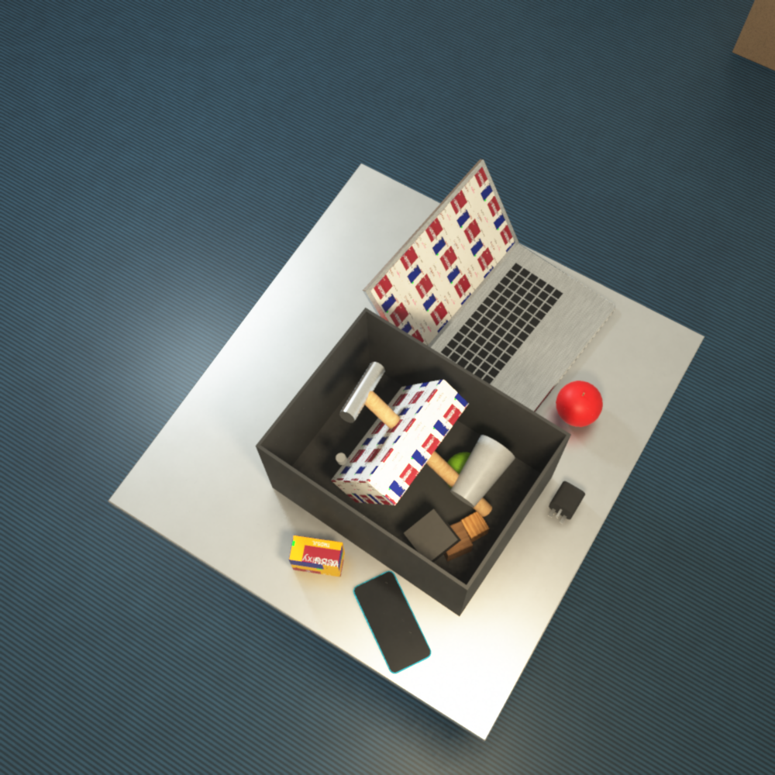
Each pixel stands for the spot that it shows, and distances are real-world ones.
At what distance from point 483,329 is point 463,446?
235 mm

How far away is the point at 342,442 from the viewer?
177.9 centimetres

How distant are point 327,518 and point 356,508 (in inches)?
3.04

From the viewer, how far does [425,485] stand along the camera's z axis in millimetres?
1745

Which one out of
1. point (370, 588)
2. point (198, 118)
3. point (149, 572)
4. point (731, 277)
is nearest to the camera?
point (370, 588)

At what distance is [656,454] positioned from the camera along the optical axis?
255.9cm

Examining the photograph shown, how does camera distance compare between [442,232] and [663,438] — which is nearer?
[442,232]

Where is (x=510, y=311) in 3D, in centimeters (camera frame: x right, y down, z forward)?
(23.5, -14.6, 187.0)

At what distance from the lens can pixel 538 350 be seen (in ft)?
6.03

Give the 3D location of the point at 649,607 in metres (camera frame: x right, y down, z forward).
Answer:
(0.642, 0.541, 2.403)

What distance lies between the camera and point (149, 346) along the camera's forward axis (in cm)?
270.4

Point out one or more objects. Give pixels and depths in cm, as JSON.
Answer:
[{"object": "laptop", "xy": [487, 296], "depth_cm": 188.3}, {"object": "box", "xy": [401, 443], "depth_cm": 153.2}]

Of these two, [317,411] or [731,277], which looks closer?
[317,411]

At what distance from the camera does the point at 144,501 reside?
1743 mm

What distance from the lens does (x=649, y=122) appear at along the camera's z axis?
9.774 feet

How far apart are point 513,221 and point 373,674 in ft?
4.38

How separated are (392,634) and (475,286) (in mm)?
672

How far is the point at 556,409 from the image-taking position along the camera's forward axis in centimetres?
176.6
